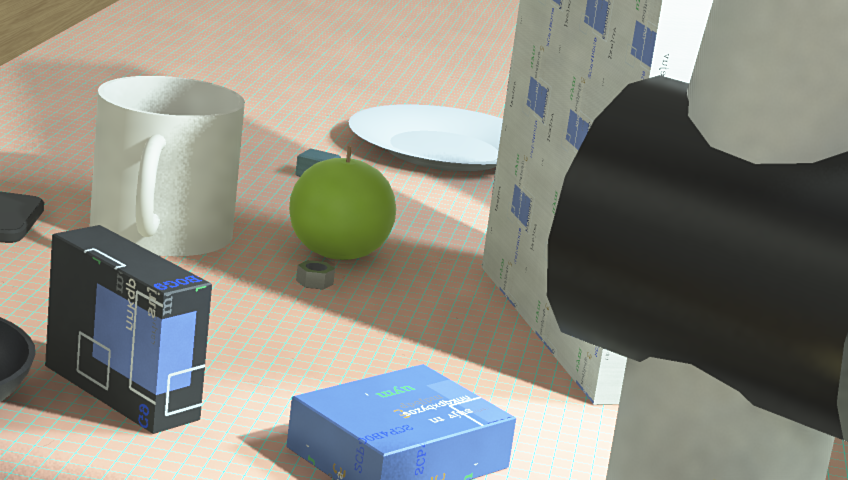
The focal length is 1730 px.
- Would the nut @ <315, 274> be farther from the viewpoint than the box @ <400, 429>? True or false?
= true
- Work out how far the plate @ <432, 135> is from the camera's viewpoint. Report lengths in mm. Digits only.
= 1334
- Say the depth of the spot at <778, 329>. Report lengths in mm. Digits only.
= 558
- Please give distance of the plate @ <432, 135> from the nut @ <315, 274>. Report lengths in mm. Digits only.
= 343
- which one closer to camera, the spot at <365, 386> or the spot at <503, 241>?
= spot at <365, 386>
- Estimate depth: the spot at <683, 46>. Report lengths in mm. Digits only.
= 849
- How far away from the viewer does the spot at <43, 117> sit? Report lengths in mm. Digits only.
= 1268
- Tell me the distance from the viewpoint to the spot at <136, 333>. Report lengths in mm. Digits only.
= 812
